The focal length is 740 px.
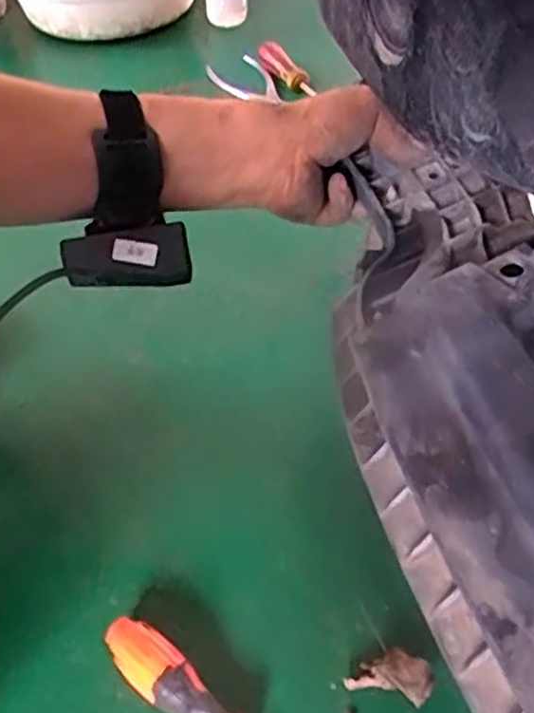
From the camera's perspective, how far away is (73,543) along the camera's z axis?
1.849 ft

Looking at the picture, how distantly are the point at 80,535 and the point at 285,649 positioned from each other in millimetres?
177

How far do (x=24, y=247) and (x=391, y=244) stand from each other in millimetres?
451

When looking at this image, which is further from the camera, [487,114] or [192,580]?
[192,580]

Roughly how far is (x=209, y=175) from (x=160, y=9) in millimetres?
776

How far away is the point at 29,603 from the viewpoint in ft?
1.750

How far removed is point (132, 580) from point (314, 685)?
0.487ft

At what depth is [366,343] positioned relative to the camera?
1.288 ft

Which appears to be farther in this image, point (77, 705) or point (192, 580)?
point (192, 580)

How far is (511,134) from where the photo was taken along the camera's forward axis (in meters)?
0.151

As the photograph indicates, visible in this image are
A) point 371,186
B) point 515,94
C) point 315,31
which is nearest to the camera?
point 515,94

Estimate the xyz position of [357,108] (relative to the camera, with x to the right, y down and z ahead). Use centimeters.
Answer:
(5.5, -15.2, 44.5)

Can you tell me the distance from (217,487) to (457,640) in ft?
0.986

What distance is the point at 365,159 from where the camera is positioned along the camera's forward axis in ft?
1.635

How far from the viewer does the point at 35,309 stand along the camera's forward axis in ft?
2.257

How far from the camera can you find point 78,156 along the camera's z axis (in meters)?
0.393

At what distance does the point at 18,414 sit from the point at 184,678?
0.911 ft

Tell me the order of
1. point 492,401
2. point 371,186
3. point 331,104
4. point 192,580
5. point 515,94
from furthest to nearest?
point 192,580
point 371,186
point 331,104
point 492,401
point 515,94

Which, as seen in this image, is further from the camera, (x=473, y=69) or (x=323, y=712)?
(x=323, y=712)

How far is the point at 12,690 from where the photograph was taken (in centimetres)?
49.5

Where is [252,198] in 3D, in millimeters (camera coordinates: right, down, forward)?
(-9, -95, 441)

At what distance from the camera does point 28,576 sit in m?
0.547

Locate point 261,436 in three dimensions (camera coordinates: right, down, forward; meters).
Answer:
(-0.004, 0.065, 0.611)
